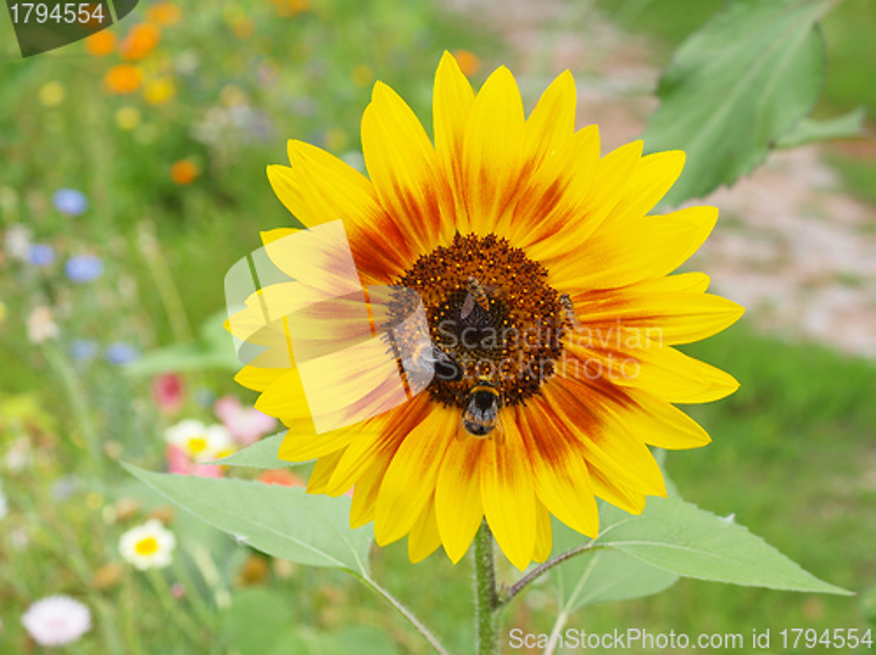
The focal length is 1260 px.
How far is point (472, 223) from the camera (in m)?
0.356
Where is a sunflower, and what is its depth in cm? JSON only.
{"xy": [491, 321], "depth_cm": 34.9}
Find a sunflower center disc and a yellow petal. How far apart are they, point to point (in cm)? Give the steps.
Sunflower center disc: pixel (487, 319), depth: about 34.9 cm
Yellow petal: pixel (452, 132), depth: about 32.3 cm
Offset in the image plane: about 4.9 cm
Depth offset = 34.9 - 32.3 = 2.6 cm
Total distance = sqrt(offset in the image plane^2 + depth offset^2) = sqrt(4.9^2 + 2.6^2) = 5.5 cm
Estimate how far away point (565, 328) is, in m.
0.352
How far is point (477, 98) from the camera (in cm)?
31.6
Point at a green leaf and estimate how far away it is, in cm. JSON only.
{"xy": [706, 549], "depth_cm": 30.9}
